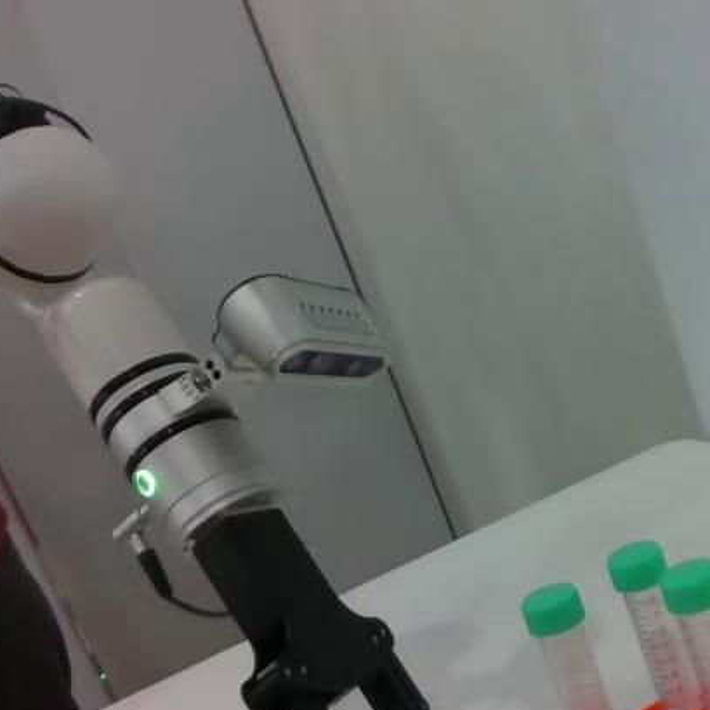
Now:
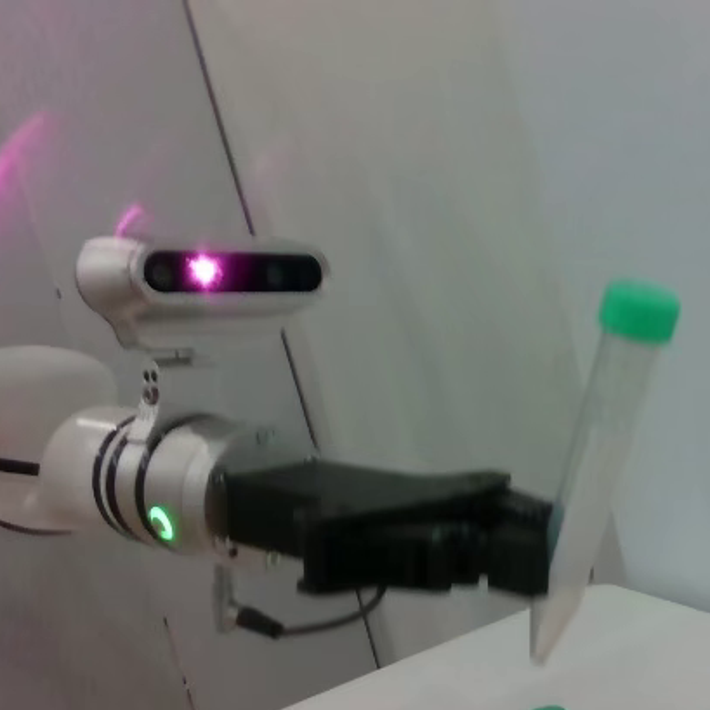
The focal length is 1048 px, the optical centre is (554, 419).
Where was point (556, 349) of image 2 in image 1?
[614, 202]
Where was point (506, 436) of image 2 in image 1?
[569, 301]
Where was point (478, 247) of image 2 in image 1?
[524, 101]
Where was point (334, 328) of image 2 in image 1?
[385, 208]
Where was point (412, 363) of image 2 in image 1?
[467, 235]
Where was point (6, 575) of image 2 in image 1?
[93, 479]
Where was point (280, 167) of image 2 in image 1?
[313, 42]
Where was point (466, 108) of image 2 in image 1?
out of view
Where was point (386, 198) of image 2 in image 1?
[424, 60]
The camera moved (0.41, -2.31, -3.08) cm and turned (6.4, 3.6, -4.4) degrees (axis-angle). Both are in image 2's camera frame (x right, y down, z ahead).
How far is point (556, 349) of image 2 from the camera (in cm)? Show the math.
In image 1: (614, 202)
Lens distortion: small
Without the rotation = (614, 202) rotated by (-6.4, -3.6, 4.4) degrees = (559, 325)
Shift in y = 325 − 349 = -24 px
Pixels from centre = 325 − 419 = -94 px
Depth = (focal length × move down − pixels from centre × move ahead) ÷ shift = (1048 × (-2.31) − (-94) × (-3.08)) ÷ (-24) = (-2420.88 − 289.52) ÷ (-24) = -2710.4 ÷ (-24) = 112.9 cm
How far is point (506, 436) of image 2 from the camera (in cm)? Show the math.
In image 1: (569, 301)
Lens distortion: small
Without the rotation = (569, 301) rotated by (-6.4, -3.6, 4.4) degrees = (508, 417)
Shift in y = 417 − 436 = -19 px
Pixels from centre = 417 − 419 = -2 px
Depth = (focal length × move down − pixels from centre × move ahead) ÷ shift = (1048 × (-2.31) − (-2) × (-3.08)) ÷ (-19) = (-2420.88 − 6.16) ÷ (-19) = -2427.04 ÷ (-19) = 127.7 cm
